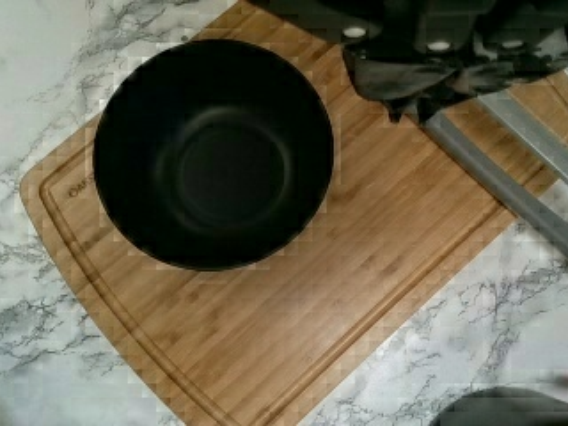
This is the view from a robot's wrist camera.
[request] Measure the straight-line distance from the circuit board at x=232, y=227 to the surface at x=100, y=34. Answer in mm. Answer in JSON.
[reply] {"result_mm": null}
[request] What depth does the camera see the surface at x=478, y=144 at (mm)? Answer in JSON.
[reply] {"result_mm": 434}
